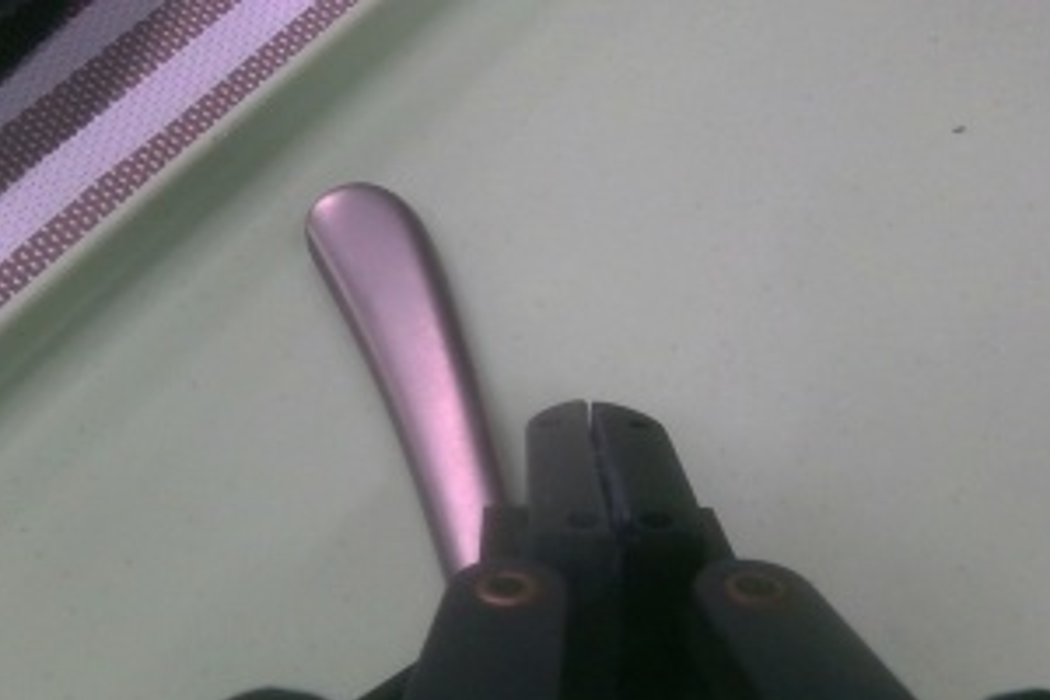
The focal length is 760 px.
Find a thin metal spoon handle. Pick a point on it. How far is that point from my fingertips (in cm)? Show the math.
Where the fingertips would meet: at (579, 470), depth: about 11.4 cm
Thin metal spoon handle: at (372, 253), depth: about 12.7 cm
Ahead = object depth - fingertip depth = 12.7 - 11.4 = 1.3 cm
Right of the fingertips: about -3.3 cm
Down from the fingertips: about -3.5 cm
Distance = sqrt(ahead^2 + right^2 + down^2) = sqrt(1.3^2 + (-3.3)^2 + (-3.5)^2) = 5.0 cm
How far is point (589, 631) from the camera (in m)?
0.076
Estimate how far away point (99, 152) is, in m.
0.139
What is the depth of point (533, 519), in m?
0.079
